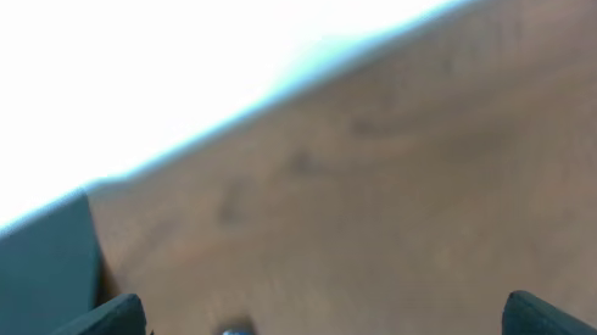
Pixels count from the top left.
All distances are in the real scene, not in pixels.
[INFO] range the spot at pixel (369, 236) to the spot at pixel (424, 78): 0.183 metres
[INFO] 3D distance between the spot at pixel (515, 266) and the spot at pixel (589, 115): 0.169 metres
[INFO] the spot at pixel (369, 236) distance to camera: 0.379 metres
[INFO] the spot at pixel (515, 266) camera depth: 0.341 metres
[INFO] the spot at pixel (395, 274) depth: 0.362 metres
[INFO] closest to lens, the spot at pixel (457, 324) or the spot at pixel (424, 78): the spot at pixel (457, 324)
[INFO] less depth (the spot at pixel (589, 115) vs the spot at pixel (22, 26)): the spot at pixel (22, 26)
